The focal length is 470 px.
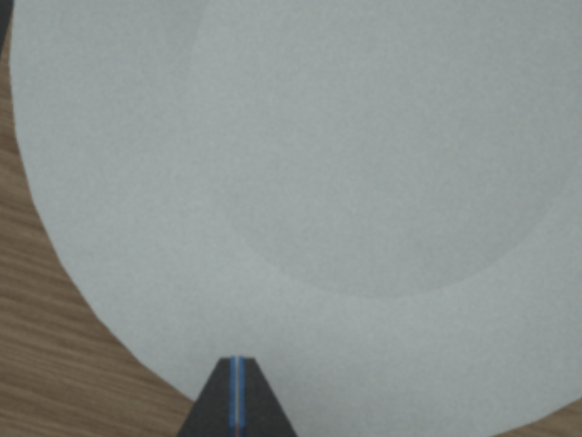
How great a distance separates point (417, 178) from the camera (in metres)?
0.165

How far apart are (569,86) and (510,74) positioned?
0.067 feet

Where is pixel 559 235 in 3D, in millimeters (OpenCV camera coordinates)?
(92, 6, 173)

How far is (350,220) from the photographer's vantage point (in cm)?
16.5

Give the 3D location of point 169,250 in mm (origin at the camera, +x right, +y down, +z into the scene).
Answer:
(-41, 11, 151)

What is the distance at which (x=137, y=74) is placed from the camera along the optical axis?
14.3 centimetres

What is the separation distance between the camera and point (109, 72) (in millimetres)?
140

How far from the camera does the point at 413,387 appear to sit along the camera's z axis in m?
0.167

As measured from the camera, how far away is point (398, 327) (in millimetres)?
170

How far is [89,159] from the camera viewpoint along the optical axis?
5.52 inches

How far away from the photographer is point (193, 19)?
0.483 ft
